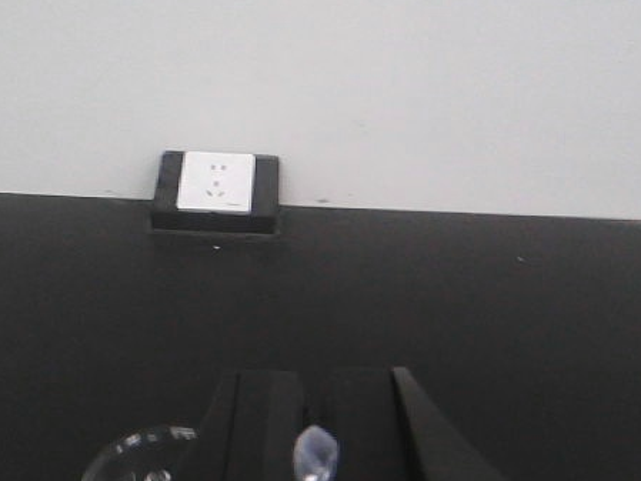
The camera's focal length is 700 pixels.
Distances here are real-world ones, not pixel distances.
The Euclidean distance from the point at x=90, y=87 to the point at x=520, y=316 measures 0.54m.
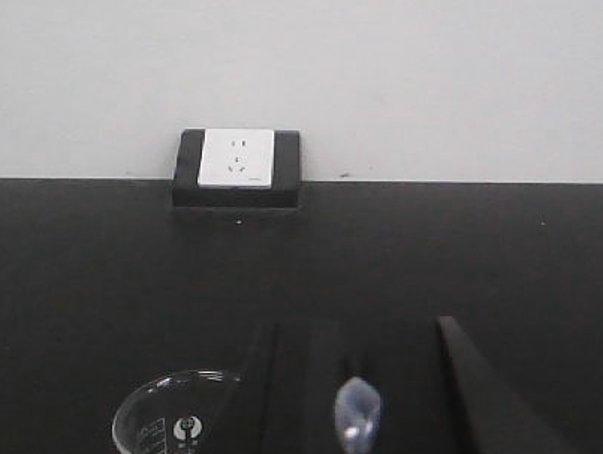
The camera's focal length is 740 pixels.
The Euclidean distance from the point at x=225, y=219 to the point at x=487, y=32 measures 0.37m.
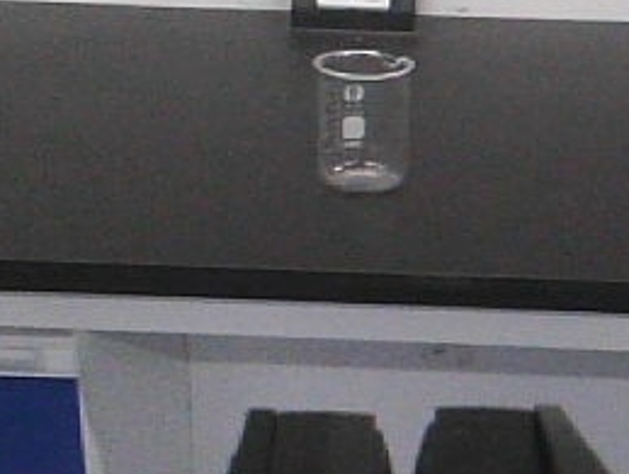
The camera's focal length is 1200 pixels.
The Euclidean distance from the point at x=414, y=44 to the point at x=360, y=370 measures 0.35m.
